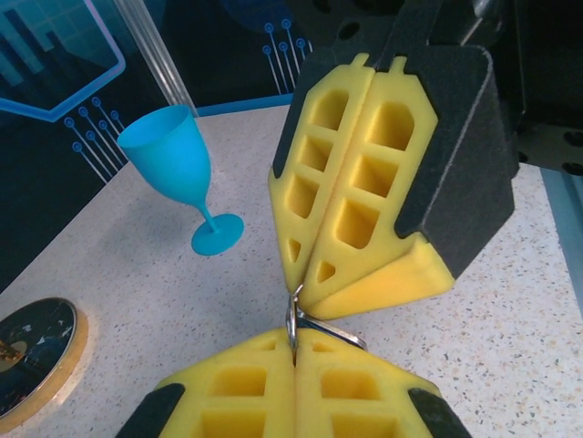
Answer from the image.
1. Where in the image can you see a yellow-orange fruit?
no yellow-orange fruit in this image
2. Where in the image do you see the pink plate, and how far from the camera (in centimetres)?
pink plate not found
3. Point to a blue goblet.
(x=178, y=169)
